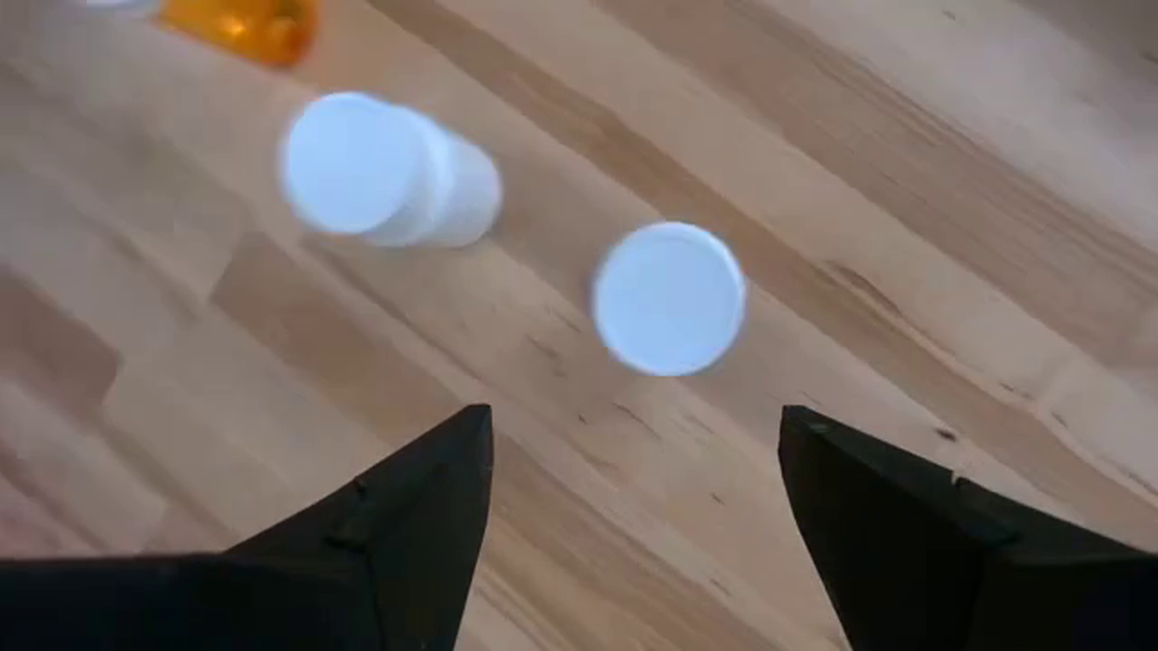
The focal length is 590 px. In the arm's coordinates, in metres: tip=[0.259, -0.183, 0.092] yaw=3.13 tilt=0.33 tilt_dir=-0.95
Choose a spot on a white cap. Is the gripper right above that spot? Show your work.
White cap: pixel (670, 292)
Where the gripper would land: (660, 391)
Gap right in the picture ≈ 0.002 m
Gap up in the picture ≈ 0.024 m
Picture right, in the arm's axes = (cos(yaw), sin(yaw)) = (cos(3.13), sin(3.13)) = (-1.000, 0.012)
Picture up, in the arm's axes = (-sin(yaw), cos(yaw)) = (-0.012, -1.000)
Move = gap right × picture right + gap up × picture up = 0.002 × (-1.000, 0.012) + 0.024 × (-0.012, -1.000) = (-0.002, -0.024) m
Goal = tip + move = (0.259, -0.183) + (-0.002, -0.024) = (0.257, -0.207) m
Distance to move = √((-0.002)² + (-0.024)²) = 0.024 m
Lined up (within 0.02 m)? 0.024 ≥ 0.02, so no
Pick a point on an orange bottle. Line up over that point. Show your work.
Orange bottle: pixel (263, 28)
Where the gripper would land: (660, 391)
Gap right in the picture ≈ -0.138 m
Gap up in the picture ≈ 0.110 m
Picture right, in the arm's axes = (cos(yaw), sin(yaw)) = (cos(3.13), sin(3.13)) = (-1.000, 0.012)
Picture up, in the arm's axes = (-sin(yaw), cos(yaw)) = (-0.012, -1.000)
Move = gap right × picture right + gap up × picture up = -0.138 × (-1.000, 0.012) + 0.110 × (-0.012, -1.000) = (0.137, -0.112) m
Goal = tip + move = (0.259, -0.183) + (0.137, -0.112) = (0.396, -0.295) m
Distance to move = √(0.137² + (-0.112)²) = 0.177 m
Lined up before moving (within 0.02 m)? 0.177 ≥ 0.02, so no
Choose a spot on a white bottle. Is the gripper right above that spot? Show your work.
White bottle: pixel (388, 181)
Where the gripper would land: (660, 391)
Gap right in the picture ≈ -0.068 m
Gap up in the picture ≈ 0.051 m
Picture right, in the arm's axes = (cos(yaw), sin(yaw)) = (cos(3.13), sin(3.13)) = (-1.000, 0.012)
Picture up, in the arm's axes = (-sin(yaw), cos(yaw)) = (-0.012, -1.000)
Move = gap right × picture right + gap up × picture up = -0.068 × (-1.000, 0.012) + 0.051 × (-0.012, -1.000) = (0.067, -0.052) m
Goal = tip + move = (0.259, -0.183) + (0.067, -0.052) = (0.326, -0.235) m
Distance to move = √(0.067² + (-0.052)²) = 0.085 m
Lined up (within 0.02 m)? 0.085 ≥ 0.02, so no
